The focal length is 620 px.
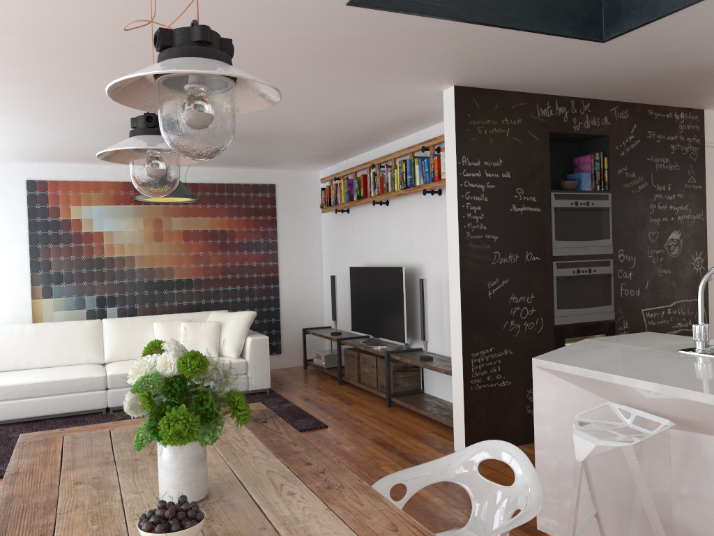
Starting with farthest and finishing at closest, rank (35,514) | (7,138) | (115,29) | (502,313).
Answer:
(7,138) > (502,313) > (115,29) > (35,514)

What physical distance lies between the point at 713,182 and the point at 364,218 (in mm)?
3353

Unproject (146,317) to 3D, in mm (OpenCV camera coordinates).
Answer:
(-2218, 524, 6503)

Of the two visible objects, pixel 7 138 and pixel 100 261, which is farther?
pixel 100 261

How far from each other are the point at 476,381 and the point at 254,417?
2098 millimetres

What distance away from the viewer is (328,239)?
7.84m

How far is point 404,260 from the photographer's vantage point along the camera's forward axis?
237 inches

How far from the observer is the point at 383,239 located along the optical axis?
6426mm

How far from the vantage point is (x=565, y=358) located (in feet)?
9.38

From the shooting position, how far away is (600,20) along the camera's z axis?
10.9 ft

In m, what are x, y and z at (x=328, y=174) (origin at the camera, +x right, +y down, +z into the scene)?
(-0.35, -1.16, 7.73)

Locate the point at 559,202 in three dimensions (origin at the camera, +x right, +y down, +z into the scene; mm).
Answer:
(1480, -476, 4517)

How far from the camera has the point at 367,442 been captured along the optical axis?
4594mm

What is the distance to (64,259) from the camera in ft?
22.3

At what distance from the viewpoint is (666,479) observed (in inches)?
94.6

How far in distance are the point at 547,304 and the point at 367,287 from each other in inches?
89.7

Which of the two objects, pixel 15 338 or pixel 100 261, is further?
pixel 100 261

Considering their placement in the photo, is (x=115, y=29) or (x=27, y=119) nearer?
(x=115, y=29)

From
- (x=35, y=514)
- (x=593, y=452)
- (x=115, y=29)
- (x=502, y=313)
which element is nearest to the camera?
(x=35, y=514)

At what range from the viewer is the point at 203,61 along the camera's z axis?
1258mm

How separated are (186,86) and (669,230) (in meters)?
4.70

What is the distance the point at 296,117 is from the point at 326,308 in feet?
11.5

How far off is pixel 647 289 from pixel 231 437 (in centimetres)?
384
